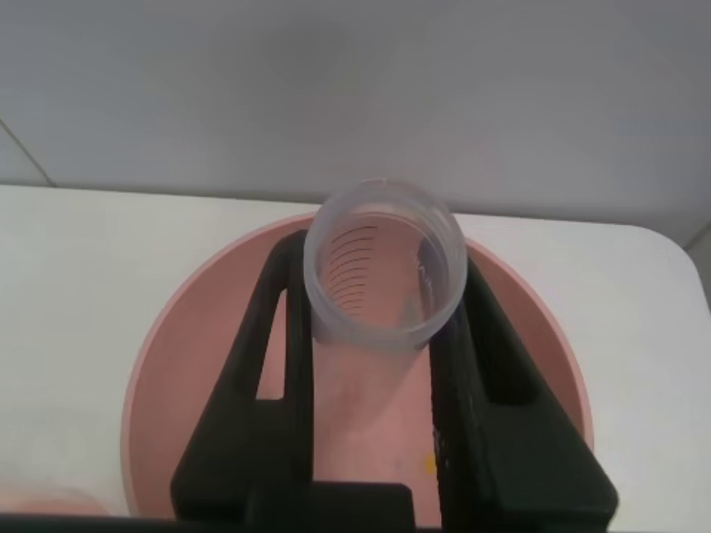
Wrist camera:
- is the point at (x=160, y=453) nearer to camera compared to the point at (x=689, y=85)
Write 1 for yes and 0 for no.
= 1
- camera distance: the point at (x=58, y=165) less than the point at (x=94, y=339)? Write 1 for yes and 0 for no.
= 0
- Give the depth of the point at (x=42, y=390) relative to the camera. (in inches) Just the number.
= 9
